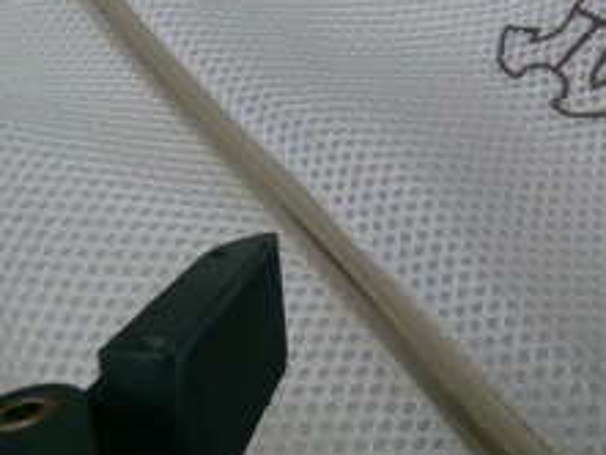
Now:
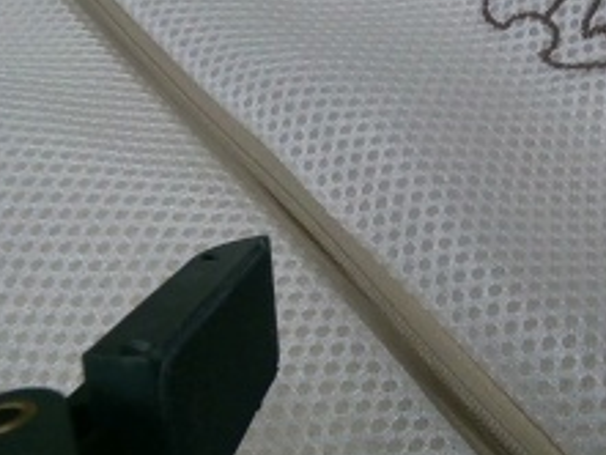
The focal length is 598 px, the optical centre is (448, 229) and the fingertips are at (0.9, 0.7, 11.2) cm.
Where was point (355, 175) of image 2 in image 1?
[381, 211]
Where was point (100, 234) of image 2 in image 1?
[142, 259]
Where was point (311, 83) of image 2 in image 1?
[340, 124]
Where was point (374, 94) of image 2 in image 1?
[398, 136]
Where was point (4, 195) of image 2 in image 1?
[53, 220]
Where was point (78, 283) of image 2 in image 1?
[122, 304]
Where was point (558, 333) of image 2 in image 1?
[567, 362]
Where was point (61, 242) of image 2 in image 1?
[107, 265]
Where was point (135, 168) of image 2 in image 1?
[175, 197]
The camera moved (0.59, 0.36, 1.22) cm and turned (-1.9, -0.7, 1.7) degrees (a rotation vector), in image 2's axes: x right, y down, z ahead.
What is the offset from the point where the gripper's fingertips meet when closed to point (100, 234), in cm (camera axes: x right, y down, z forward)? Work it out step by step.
In image 1: (142, 259)
Lens distortion: small
Corrected for the turn = (142, 259) rotated by (1.9, 0.7, -1.7) degrees = (152, 248)
Parallax in x = 152 - 100 = 52 px
Pixels from centre = 152 - 448 = -296 px
Depth = (focal length × move right - pixels from centre × move ahead) / parallax = (598 × 0.59 - (-296) × 1.22) / 52 = (352.82 - (-361.12)) / 52 = 713.94 / 52 = 13.7 cm
Right of the camera = (x - centre x) × depth / focal length = (100 - 448) × 13.7 / 598 = -8.0 cm
Down from the camera = (y - centre y) × depth / focal length = (234 - 229) × 13.7 / 598 = 0.1 cm
Offset = (right, down, depth) - fingertips = (-8.0, 0.1, 13.7) - (0.9, 0.7, 11.2) = (-8.9, -0.6, 2.5) cm
Between the fingers? no
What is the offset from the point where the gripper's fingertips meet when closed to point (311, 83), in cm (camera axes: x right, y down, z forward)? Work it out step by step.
In image 1: (340, 124)
Lens distortion: small
Corrected for the turn = (340, 124) rotated by (1.9, 0.7, -1.7) degrees = (343, 107)
Parallax in x = 343 - 311 = 32 px
Pixels from centre = 343 - 448 = -105 px
Depth = (focal length × move right - pixels from centre × move ahead) / parallax = (598 × 0.59 - (-105) × 1.22) / 32 = (352.82 - (-128.1)) / 32 = 480.92 / 32 = 15.0 cm
Right of the camera = (x - centre x) × depth / focal length = (311 - 448) × 15.0 / 598 = -3.4 cm
Down from the camera = (y - centre y) × depth / focal length = (83 - 229) × 15.0 / 598 = -3.7 cm
Offset = (right, down, depth) - fingertips = (-3.4, -3.7, 15.0) - (0.9, 0.7, 11.2) = (-4.3, -4.4, 3.8) cm
Between the fingers? no
